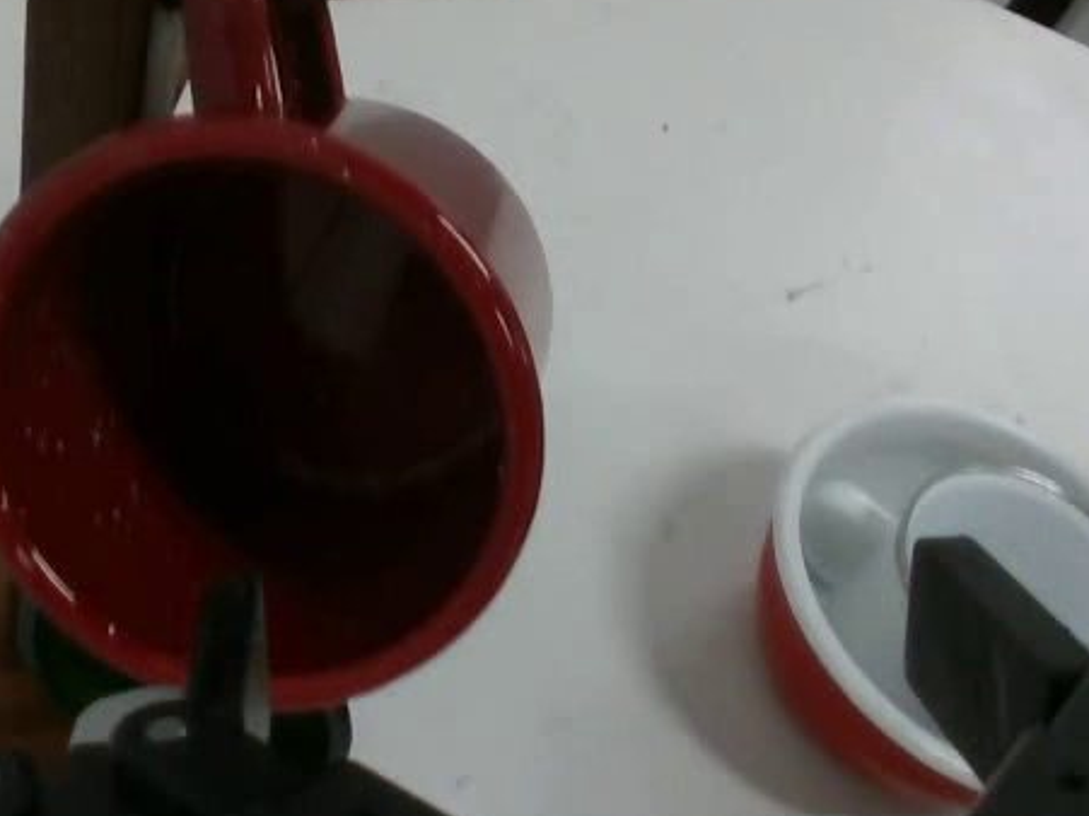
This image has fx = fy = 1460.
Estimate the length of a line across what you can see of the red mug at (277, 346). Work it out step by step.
True size ≈ 9.2 cm
Edges: (36, 183), (529, 518)
Size in pixels = sqrt((529 - 36)^2 + (518 - 183)^2) = 596 px
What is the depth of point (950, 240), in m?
0.68
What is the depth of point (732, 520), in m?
0.56
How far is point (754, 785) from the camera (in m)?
0.49
